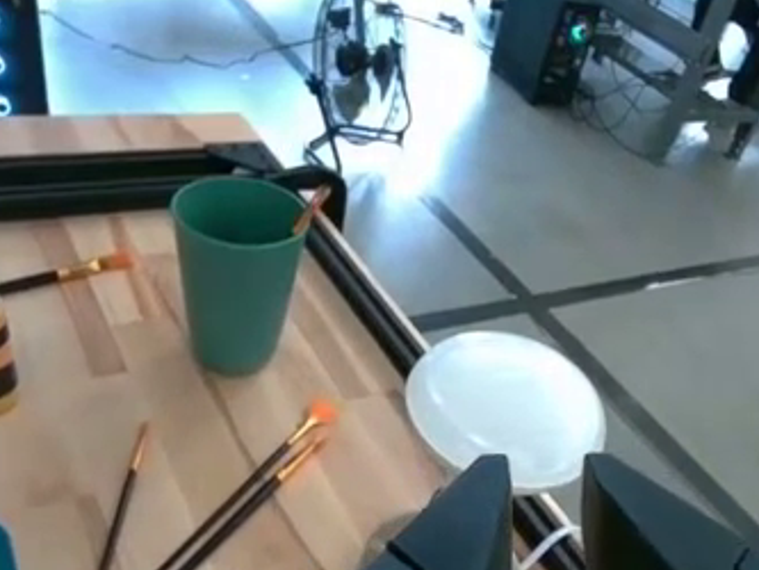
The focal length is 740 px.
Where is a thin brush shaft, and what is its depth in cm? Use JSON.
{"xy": [263, 493], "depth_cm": 46.6}
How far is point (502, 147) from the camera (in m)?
3.12
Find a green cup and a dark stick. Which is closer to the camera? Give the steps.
Green cup: at (233, 213), depth ~ 51.3 cm
Dark stick: at (126, 489), depth ~ 44.3 cm
Compare the depths: 44.3 < 51.3
Closer to the camera: dark stick
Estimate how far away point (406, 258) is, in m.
2.31
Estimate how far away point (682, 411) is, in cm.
205.3
